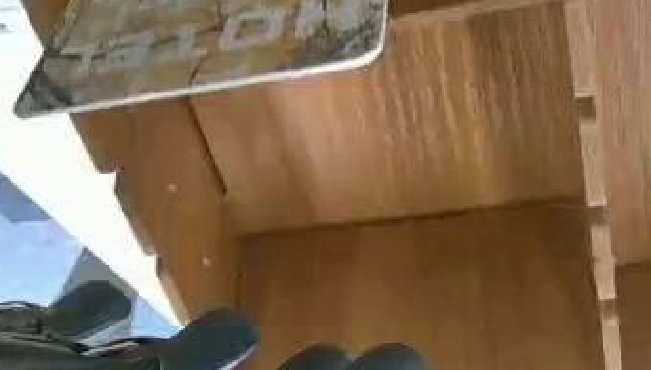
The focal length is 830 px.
What is the distance between the camera and the spot at [229, 300]?
Around 23.9 centimetres.
Say the depth of the spot at [444, 246].
Around 23.5 centimetres.
The spot at [608, 41] from the spot at [444, 246], distance?
Around 6.9 centimetres.
The spot at [646, 229] nearer to the lens than the spot at [608, 41]? (yes/no)
No.
Estimate the distance between the camera and the spot at [646, 174].
Around 22.5 centimetres.
Give the depth of the spot at [417, 334] relative to the camera.
Around 22.3 centimetres.
I need the actual distance from the spot at [646, 174] to the spot at [417, 334], not the on-screen one.
Around 7.2 centimetres.
